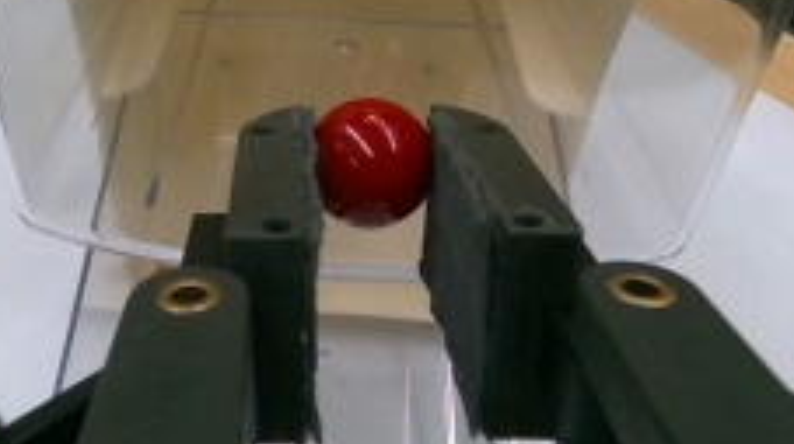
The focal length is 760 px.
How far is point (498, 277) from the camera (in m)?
0.076
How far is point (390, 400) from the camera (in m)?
0.242
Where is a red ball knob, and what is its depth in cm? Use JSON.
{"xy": [372, 166], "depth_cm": 10.2}
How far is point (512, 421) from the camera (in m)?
0.081
